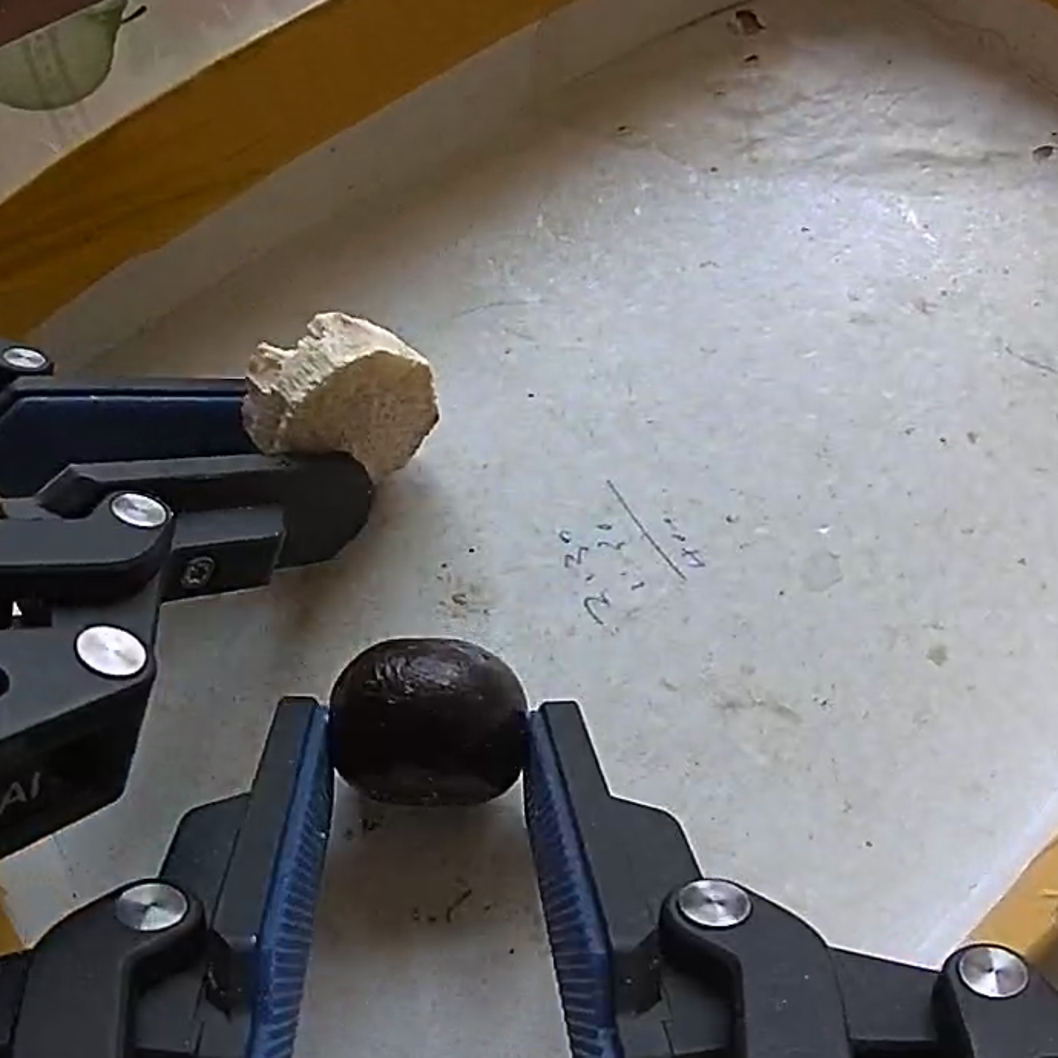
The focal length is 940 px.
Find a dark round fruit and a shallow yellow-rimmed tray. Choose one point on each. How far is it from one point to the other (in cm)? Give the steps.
Dark round fruit: at (431, 719), depth ≈ 11.4 cm
Shallow yellow-rimmed tray: at (899, 339), depth ≈ 16.4 cm
Offset across the image ≈ 10.8 cm
Depth offset = 16.4 - 11.4 = 5.0 cm
Total distance = sqrt(offset across the image^2 + depth offset^2) = sqrt(10.8^2 + 5.0^2) = 11.9 cm
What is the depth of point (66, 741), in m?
0.081
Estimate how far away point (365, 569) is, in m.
0.157
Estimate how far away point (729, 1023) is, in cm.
6.6
